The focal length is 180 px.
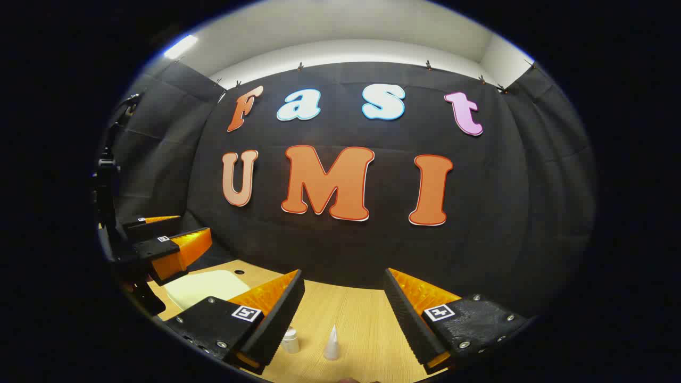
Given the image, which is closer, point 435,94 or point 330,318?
point 330,318

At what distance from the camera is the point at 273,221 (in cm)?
71.1

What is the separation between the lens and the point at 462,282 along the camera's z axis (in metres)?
0.565

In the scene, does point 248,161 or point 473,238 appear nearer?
point 473,238

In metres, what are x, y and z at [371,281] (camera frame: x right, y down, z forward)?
(0.127, 0.423, 0.659)

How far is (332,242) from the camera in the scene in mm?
665

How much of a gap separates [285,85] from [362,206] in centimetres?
86.5

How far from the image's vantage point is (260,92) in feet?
2.578

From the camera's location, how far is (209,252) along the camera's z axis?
30.32 inches

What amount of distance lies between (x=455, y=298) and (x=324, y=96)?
88.9cm

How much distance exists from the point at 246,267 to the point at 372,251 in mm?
653

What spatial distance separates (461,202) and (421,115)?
44.6 centimetres

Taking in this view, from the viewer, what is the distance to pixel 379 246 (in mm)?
633

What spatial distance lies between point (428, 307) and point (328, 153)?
0.658 metres

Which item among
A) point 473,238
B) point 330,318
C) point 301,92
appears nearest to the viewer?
point 330,318

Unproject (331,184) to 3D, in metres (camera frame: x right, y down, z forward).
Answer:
(-0.041, -0.054, 0.652)

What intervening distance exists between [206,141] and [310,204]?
0.942 metres

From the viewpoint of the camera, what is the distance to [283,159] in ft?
2.312

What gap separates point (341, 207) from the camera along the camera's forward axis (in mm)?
644

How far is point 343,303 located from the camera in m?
0.552

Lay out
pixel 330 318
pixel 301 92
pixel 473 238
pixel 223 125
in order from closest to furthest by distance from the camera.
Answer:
pixel 330 318
pixel 473 238
pixel 301 92
pixel 223 125

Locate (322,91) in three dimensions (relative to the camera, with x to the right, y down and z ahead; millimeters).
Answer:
(-99, -593, 697)

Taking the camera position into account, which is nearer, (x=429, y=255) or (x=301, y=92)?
(x=429, y=255)
